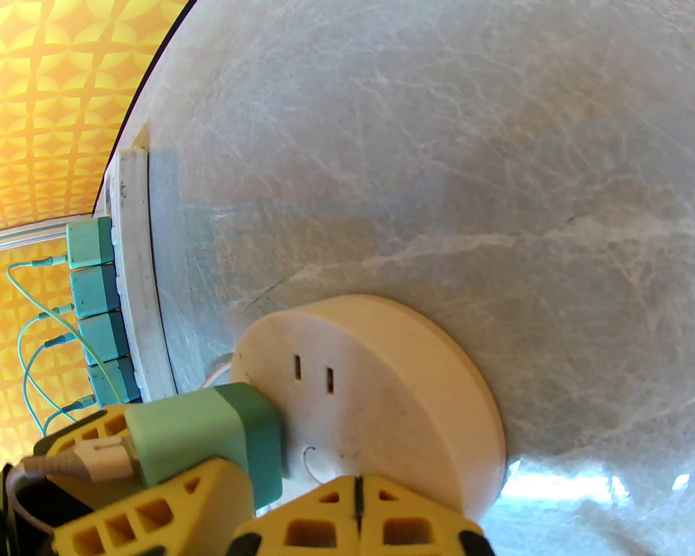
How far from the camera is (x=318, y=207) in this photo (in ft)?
0.411

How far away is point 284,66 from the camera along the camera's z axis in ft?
0.409

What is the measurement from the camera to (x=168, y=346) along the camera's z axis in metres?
0.277

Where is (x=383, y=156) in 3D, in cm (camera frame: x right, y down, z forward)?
(1.0, -4.2, 10.3)

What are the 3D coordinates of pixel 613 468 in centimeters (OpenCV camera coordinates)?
(7.0, 4.5, 6.8)

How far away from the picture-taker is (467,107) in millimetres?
82

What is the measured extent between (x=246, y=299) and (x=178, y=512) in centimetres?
11.3

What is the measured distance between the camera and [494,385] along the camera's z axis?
0.091 m

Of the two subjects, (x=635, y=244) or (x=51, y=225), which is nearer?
(x=635, y=244)

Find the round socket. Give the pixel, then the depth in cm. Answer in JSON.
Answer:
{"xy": [380, 347], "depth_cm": 8.3}

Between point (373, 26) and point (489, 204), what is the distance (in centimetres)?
7.2

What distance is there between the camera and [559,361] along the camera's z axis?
7.8 cm

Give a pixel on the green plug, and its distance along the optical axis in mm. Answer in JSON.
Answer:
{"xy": [184, 434], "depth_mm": 84}

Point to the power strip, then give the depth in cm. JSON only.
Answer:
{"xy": [135, 272], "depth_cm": 25.5}

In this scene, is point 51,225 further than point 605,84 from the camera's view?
Yes

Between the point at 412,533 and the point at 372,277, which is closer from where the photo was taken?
the point at 412,533

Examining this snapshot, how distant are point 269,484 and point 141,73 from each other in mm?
396

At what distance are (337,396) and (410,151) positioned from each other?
0.069 meters

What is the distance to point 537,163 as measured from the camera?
2.88 inches

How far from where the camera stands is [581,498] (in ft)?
0.244
